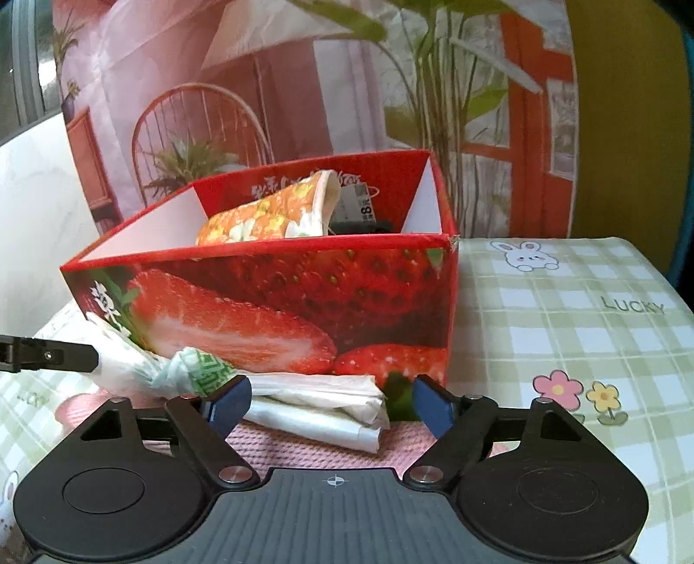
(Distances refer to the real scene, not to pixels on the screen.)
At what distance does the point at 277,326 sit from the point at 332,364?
38 millimetres

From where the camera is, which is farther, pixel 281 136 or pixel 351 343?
pixel 281 136

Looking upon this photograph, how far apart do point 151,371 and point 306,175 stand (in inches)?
10.59

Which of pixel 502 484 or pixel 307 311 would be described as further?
pixel 307 311

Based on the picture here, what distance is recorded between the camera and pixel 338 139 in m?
0.48

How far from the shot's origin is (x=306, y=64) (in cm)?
41.5

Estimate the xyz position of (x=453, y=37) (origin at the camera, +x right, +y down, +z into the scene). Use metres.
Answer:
(0.173, -0.370, 0.317)

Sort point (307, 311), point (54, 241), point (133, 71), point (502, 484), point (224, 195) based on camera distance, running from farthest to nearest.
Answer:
point (54, 241)
point (133, 71)
point (224, 195)
point (307, 311)
point (502, 484)

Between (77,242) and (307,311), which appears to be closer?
(307,311)

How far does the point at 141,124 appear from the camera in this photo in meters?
0.58

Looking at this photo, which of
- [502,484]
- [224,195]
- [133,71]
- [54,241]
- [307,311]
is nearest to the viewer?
[502,484]

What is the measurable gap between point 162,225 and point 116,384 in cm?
22.7

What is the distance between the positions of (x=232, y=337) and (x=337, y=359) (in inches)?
2.57

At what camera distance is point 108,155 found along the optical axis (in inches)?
26.11

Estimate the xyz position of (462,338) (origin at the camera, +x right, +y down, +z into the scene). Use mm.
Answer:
(111, 31, 256)

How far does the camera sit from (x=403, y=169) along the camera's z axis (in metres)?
0.32

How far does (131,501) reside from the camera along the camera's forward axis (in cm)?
4.1

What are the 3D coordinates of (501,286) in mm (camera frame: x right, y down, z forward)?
(179, -16, 307)

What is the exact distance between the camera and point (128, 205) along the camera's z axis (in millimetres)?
744

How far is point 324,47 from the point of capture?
388 millimetres

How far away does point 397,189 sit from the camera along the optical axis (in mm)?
332

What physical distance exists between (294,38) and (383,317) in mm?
497

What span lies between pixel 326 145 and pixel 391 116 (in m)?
0.12
